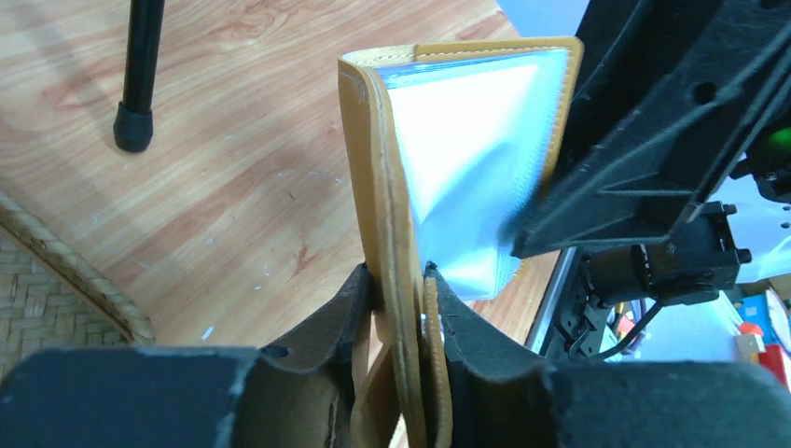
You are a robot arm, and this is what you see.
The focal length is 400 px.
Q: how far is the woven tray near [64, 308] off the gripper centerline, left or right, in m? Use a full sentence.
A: The TCP must translate sideways to align with the woven tray near [64, 308], by 0.161 meters left.
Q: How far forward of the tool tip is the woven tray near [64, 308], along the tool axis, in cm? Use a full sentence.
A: The axial distance from the jaws to the woven tray near [64, 308] is 0.9 centimeters.
